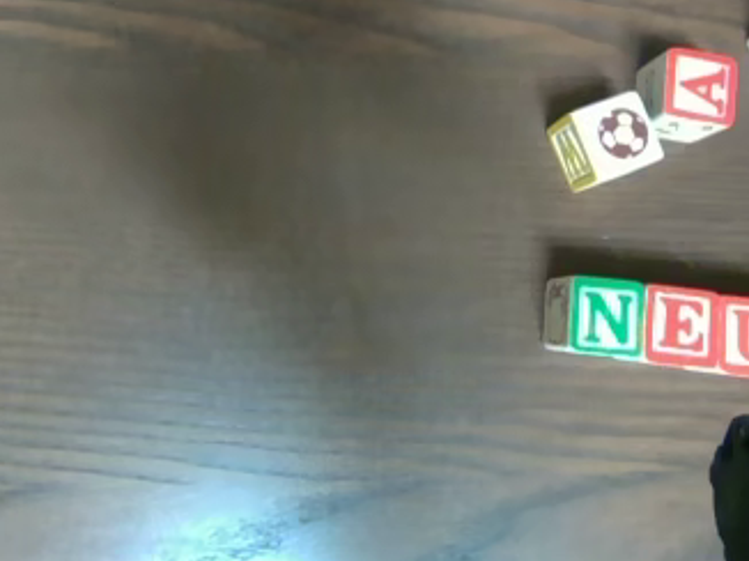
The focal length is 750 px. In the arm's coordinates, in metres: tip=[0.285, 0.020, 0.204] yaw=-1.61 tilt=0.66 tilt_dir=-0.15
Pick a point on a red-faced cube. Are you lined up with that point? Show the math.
Red-faced cube: at (685, 79)
Where the gripper would land if lowered straight down: (293, 381)
Offset right in the image ~ 0.157 m
Offset up in the image ~ 0.122 m
Image right, in the arm's axes = (cos(yaw), sin(yaw)) = (cos(-1.61), sin(-1.61)) = (-0.039, -0.999)
Image up, in the arm's axes = (-sin(yaw), cos(yaw)) = (0.999, -0.039)
Move = offset right * image right + offset up * image up = 0.157 * (-0.039, -0.999) + 0.122 * (0.999, -0.039) = (0.116, -0.162) m
Goal = tip + move = (0.285, 0.020) + (0.116, -0.162) = (0.401, -0.142) m
Distance to move = sqrt(0.116**2 + (-0.162)**2) = 0.199 m
Lined up (within 0.02 m)? 0.199 >= 0.02, so no
